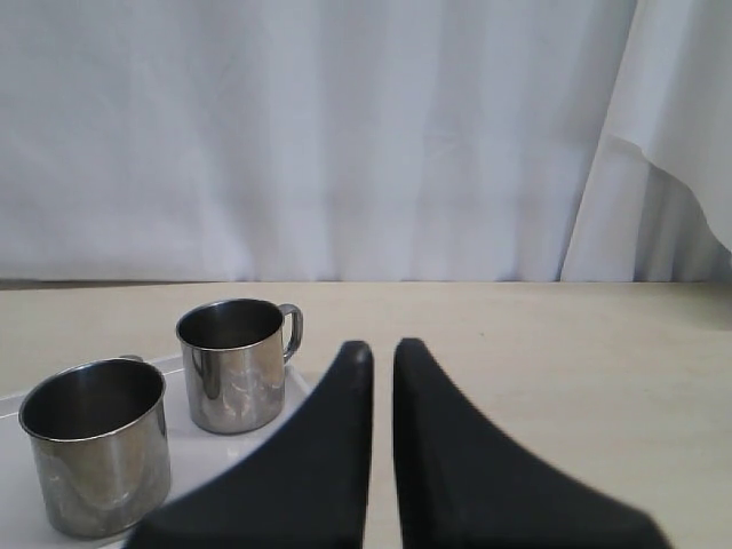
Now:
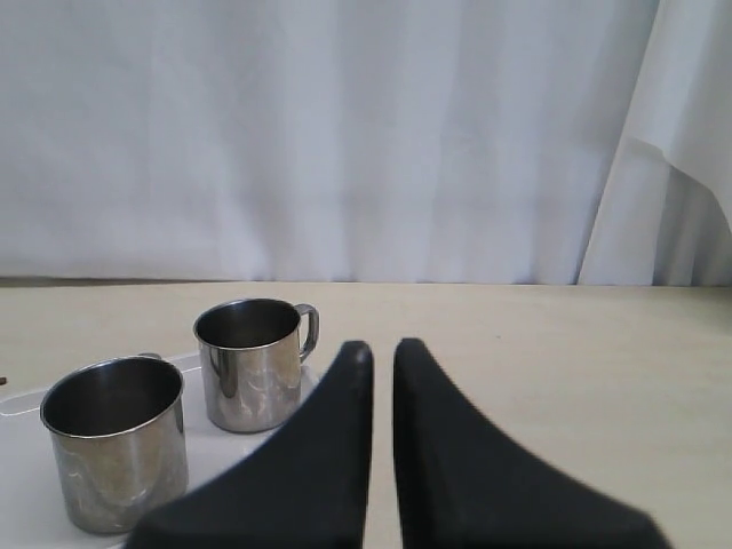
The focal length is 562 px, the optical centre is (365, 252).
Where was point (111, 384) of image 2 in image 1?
[91, 387]
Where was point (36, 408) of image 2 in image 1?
[14, 413]
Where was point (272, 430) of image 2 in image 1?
[260, 431]
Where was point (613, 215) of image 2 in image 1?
[594, 213]
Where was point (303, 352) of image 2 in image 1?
[287, 352]
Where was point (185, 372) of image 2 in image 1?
[168, 374]
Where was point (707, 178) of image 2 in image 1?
[685, 176]
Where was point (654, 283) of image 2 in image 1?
[635, 279]
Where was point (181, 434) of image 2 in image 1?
[163, 436]
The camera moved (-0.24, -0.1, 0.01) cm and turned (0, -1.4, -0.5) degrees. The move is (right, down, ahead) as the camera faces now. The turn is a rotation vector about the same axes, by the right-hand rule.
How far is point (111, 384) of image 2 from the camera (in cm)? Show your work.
Match in image 1: (91, 387)
Lens distortion: small
Corrected for the turn = (91, 387) rotated by (0, 1.4, 0.5) degrees = (107, 383)
Disparity in x = 107 - 111 = -4 px, too small to triangulate
Depth ~ 37.7 cm
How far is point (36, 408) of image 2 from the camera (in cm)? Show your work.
Match in image 1: (14, 413)
Lens distortion: small
Corrected for the turn = (14, 413) rotated by (0, 1.4, 0.5) degrees = (31, 408)
Disparity in x = 31 - 36 = -5 px, too small to triangulate
Depth ~ 46.6 cm
